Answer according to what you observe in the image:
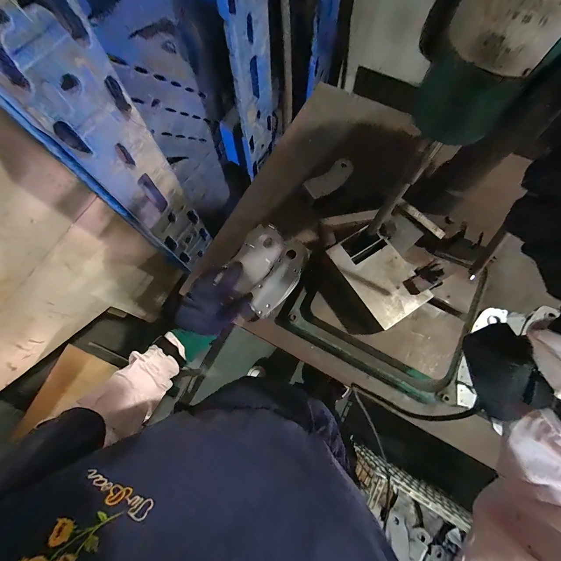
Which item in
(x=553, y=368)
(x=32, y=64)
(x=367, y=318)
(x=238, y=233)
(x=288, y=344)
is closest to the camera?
(x=553, y=368)

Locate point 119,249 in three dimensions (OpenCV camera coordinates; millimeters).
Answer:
(-509, -99, 843)

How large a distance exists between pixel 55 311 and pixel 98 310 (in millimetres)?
144

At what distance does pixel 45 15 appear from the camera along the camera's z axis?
0.325 metres

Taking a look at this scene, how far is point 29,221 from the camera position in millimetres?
570

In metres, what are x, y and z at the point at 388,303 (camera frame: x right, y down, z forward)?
(0.198, 0.042, 0.486)

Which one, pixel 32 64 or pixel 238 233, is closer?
pixel 32 64

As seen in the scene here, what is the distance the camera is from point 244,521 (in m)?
0.195

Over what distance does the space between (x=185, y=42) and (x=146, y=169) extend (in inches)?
12.96

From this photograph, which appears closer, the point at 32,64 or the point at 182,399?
the point at 32,64

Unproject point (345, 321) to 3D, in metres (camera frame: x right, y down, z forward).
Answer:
(0.140, 0.087, 0.572)

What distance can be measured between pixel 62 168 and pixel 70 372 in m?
0.529

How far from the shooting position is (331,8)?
2.823 ft

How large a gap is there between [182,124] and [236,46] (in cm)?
24.3

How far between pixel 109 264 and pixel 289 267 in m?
0.614

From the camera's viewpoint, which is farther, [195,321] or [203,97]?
[203,97]

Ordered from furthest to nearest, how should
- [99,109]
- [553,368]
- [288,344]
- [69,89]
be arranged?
[288,344], [99,109], [69,89], [553,368]

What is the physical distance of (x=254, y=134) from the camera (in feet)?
2.825

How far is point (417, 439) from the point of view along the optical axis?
627 millimetres

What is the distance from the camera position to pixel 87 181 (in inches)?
24.15

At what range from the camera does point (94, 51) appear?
38.3 centimetres

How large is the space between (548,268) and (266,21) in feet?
2.601

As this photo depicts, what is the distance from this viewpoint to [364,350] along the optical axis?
0.563 meters
